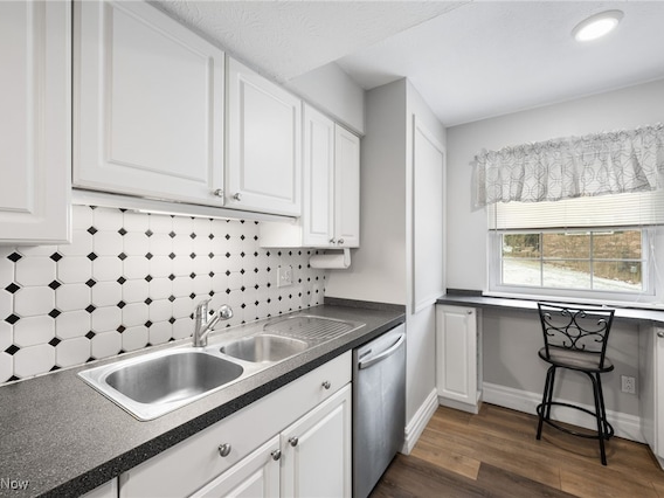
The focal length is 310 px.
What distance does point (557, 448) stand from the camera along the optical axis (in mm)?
2087

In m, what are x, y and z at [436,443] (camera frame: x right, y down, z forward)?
(0.73, 1.35, 2.16)

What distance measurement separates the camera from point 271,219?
1623mm

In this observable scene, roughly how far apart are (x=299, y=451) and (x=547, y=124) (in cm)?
294

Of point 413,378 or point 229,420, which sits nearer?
point 229,420

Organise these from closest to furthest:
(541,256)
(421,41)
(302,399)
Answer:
(302,399) → (421,41) → (541,256)

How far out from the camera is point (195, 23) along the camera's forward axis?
3.94 ft

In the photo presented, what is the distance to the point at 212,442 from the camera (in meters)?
0.89

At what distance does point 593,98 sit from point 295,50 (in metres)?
2.41

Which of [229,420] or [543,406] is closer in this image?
[229,420]

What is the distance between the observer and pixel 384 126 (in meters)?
2.22

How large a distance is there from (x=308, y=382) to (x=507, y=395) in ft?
7.38

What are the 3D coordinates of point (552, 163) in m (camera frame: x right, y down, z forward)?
(1.78, -0.69, 2.50)

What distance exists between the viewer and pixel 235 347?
1520 millimetres

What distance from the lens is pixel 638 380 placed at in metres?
2.18

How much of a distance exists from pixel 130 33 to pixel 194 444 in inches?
49.4

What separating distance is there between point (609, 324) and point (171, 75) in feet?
8.76

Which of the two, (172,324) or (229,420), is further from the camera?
(172,324)

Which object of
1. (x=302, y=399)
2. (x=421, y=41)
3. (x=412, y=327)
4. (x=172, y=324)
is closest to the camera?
(x=302, y=399)

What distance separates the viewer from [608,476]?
6.00 feet

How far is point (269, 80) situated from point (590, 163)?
2.43 metres

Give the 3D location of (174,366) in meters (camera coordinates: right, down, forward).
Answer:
(-0.67, 0.50, 1.35)

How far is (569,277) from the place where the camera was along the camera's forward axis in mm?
2531
